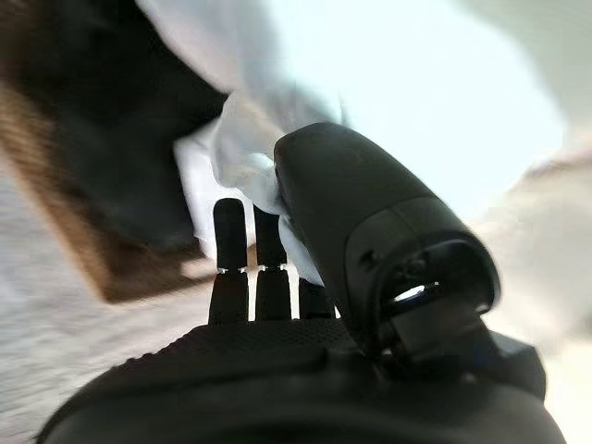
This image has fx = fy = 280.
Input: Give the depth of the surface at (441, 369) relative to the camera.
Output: roughly 4.4 cm
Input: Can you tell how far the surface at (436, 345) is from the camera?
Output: roughly 4.4 cm
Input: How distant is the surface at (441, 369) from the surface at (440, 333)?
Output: roughly 0.5 cm
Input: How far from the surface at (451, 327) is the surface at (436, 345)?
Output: roughly 0.4 cm
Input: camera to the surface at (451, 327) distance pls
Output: roughly 4.5 cm
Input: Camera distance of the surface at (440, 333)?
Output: roughly 4.5 cm
